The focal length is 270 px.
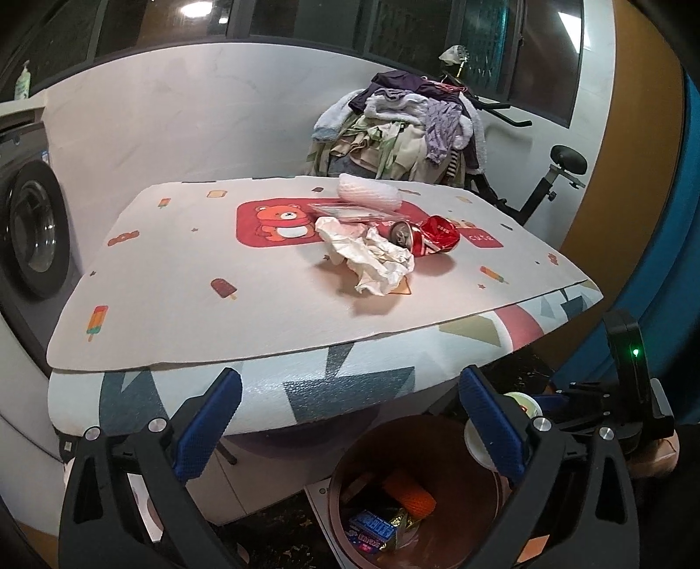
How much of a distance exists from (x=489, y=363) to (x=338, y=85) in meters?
1.379

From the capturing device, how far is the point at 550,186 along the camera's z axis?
0.942m

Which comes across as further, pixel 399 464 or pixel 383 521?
pixel 399 464

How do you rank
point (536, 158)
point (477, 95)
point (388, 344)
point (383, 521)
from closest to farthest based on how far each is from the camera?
1. point (388, 344)
2. point (383, 521)
3. point (536, 158)
4. point (477, 95)

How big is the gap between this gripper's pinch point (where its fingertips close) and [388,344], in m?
0.133

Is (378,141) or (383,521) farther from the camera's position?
(378,141)

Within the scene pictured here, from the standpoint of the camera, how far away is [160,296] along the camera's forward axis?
0.816 feet

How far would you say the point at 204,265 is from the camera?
303mm

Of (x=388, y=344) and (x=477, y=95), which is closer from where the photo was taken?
(x=388, y=344)

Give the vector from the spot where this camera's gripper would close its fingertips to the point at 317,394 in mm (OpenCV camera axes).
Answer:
(-25, 50, 77)

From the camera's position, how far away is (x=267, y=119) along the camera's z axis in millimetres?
1009

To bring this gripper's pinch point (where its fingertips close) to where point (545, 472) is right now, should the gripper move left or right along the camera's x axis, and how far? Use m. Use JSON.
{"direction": "right", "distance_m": 0.052}

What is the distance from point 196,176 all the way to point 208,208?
785 millimetres

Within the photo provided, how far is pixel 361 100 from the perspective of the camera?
3.070 feet

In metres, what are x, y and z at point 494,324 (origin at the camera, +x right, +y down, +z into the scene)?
(0.182, 0.042, 0.300)

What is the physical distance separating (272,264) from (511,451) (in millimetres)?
313

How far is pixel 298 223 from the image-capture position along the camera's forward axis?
1.373 ft

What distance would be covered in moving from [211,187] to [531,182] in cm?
157.4

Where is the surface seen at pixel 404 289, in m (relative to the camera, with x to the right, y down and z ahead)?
(0.068, -0.002, 0.324)

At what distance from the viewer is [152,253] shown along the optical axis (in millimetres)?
304

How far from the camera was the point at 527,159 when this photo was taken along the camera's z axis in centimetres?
117.1

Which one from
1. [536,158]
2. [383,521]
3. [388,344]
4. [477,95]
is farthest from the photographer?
[477,95]

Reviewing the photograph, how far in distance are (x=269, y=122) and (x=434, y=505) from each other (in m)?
1.449

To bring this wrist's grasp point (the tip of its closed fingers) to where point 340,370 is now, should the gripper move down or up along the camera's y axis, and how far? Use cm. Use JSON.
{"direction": "down", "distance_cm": 3.4}

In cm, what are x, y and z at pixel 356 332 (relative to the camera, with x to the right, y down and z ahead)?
(0.8, 4.0, 26.0)

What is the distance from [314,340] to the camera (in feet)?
0.804

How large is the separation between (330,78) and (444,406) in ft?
4.844
